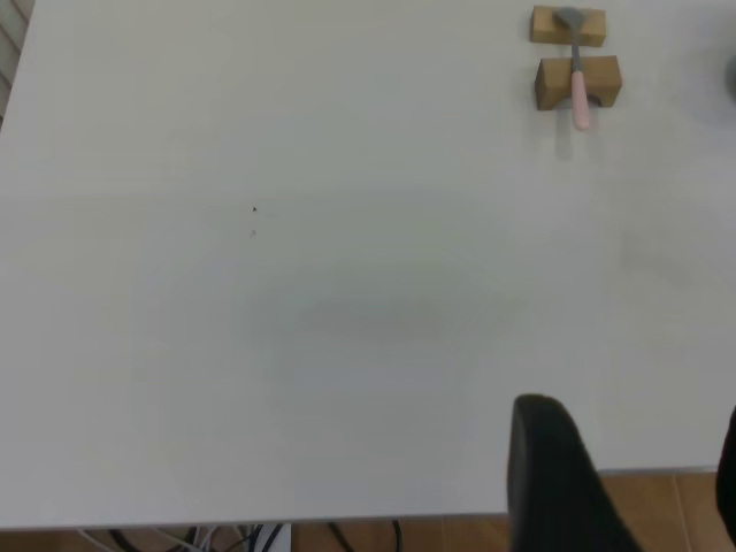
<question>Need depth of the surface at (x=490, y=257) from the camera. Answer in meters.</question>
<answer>approx. 0.522 meters</answer>
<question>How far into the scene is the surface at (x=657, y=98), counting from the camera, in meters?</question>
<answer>approx. 0.582 meters</answer>
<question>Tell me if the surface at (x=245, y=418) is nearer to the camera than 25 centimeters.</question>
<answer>no</answer>
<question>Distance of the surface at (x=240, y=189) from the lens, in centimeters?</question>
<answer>approx. 55.3 centimeters</answer>
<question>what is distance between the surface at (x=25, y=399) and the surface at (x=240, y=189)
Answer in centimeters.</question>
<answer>approx. 21.4 centimeters</answer>
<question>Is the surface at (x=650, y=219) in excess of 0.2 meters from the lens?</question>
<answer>yes</answer>
